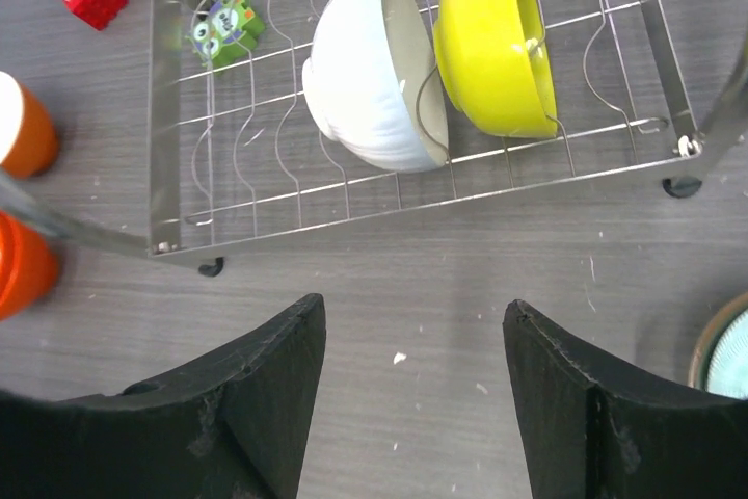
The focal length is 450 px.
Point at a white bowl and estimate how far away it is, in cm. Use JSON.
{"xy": [368, 67], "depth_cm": 22.0}
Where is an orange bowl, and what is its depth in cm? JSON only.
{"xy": [28, 285], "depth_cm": 39.8}
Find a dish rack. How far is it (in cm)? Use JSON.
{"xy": [261, 187], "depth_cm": 39.6}
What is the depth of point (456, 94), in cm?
24.6
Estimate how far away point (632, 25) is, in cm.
33.2
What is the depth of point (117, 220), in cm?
43.6
